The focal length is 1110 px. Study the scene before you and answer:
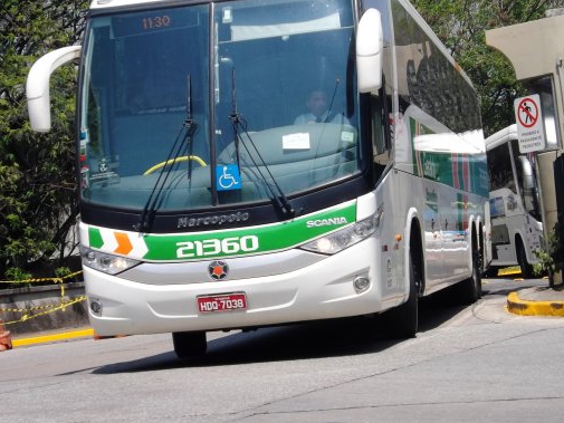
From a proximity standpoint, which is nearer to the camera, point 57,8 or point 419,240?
point 419,240

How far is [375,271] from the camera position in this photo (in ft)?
32.2

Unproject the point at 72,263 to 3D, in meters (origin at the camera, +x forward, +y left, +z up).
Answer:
(31.31, 5.91, -1.48)

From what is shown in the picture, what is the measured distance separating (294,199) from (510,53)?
7.36m

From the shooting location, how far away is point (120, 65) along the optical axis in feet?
33.8

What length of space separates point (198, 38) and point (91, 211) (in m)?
1.88

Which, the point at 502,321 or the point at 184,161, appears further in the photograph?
the point at 502,321

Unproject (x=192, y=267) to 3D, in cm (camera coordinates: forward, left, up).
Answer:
(986, 79, -50)

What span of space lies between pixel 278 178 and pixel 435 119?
196 inches

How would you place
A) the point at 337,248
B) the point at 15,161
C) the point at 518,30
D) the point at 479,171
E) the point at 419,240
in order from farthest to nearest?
1. the point at 15,161
2. the point at 479,171
3. the point at 518,30
4. the point at 419,240
5. the point at 337,248

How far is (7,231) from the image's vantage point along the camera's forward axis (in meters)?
26.4

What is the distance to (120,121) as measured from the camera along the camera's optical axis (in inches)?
402

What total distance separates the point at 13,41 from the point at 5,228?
14.7ft

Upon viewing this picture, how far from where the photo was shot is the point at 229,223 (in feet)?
32.2

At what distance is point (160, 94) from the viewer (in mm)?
10099

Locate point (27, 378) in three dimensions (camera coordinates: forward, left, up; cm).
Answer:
(1120, 256, -168)

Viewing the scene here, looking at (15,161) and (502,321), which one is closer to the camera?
(502,321)

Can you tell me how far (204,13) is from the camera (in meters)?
10.3

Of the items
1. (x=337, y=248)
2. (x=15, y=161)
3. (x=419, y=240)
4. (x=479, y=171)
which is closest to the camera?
(x=337, y=248)

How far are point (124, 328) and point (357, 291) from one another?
2.16m

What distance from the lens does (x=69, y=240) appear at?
31.8 metres

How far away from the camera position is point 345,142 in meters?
9.80

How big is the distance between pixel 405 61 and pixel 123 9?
3.40 m
